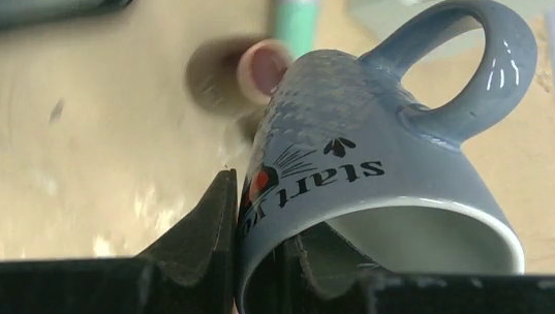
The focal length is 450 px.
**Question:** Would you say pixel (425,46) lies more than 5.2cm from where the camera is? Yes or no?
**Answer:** Yes

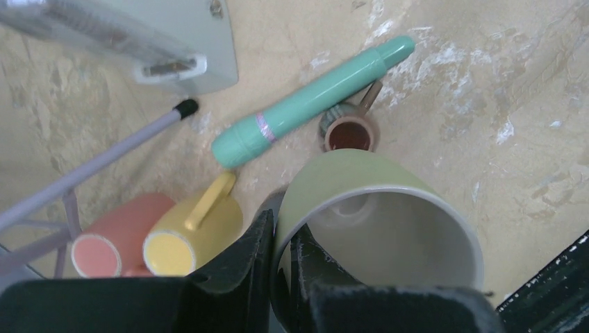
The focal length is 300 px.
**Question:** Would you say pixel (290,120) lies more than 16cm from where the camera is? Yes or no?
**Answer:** Yes

